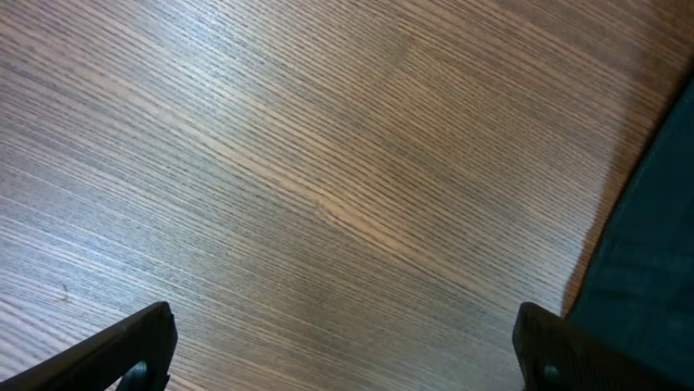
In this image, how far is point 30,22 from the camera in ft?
0.53

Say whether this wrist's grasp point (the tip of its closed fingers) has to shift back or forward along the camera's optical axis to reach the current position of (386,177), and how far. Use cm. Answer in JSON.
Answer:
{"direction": "forward", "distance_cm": 8.9}

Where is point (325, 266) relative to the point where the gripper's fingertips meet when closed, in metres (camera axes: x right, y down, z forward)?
(-0.011, 0.004, 0.096)

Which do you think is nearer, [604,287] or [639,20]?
[639,20]

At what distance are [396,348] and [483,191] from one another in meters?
0.10

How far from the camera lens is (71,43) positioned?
16.5cm

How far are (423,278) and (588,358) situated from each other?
12.8 centimetres

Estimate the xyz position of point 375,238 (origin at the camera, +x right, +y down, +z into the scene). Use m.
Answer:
(0.015, 0.023, 0.189)

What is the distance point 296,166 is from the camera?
18.1 cm

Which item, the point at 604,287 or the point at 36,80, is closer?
the point at 36,80

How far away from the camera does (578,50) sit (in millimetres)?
177

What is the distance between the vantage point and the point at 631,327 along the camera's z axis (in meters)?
0.21

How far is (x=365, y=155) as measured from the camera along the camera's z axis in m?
0.18

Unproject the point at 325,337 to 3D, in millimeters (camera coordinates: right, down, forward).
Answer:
(-12, 79, 198)

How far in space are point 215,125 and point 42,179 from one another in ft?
0.30

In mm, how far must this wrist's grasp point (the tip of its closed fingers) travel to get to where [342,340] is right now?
114

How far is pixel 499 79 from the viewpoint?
178 millimetres

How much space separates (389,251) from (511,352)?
9.8 centimetres

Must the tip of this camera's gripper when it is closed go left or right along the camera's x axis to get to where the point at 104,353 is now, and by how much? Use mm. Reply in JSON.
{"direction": "left", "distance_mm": 47}

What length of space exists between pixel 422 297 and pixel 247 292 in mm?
96

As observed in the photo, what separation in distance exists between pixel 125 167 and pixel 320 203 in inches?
3.94

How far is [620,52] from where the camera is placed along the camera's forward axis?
0.583 ft

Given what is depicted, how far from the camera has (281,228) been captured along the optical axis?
0.610ft

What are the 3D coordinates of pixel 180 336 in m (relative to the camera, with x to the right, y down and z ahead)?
(-0.093, 0.078, 0.194)
